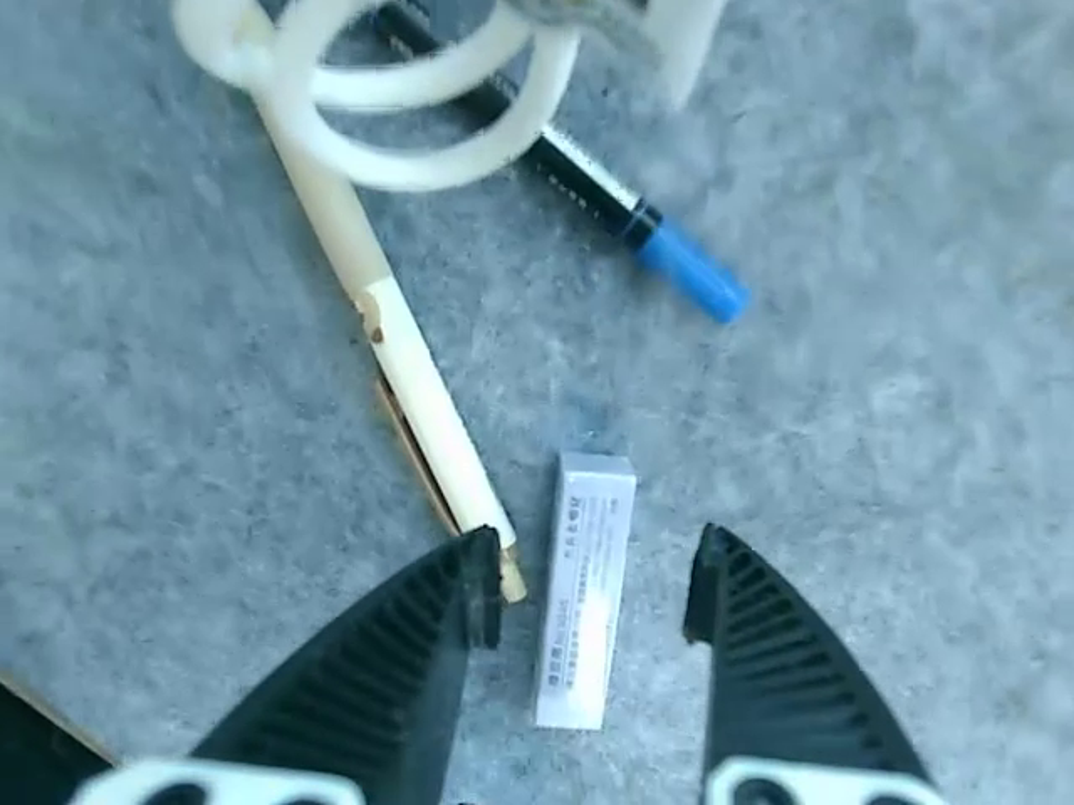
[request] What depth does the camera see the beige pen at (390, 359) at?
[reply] 6.4 inches.
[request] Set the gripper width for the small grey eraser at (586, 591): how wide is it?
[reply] 0.7 inches.
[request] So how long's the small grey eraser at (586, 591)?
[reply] 2.6 inches.
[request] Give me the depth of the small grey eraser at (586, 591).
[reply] 6.6 inches.
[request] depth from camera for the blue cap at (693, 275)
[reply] 6.4 inches.
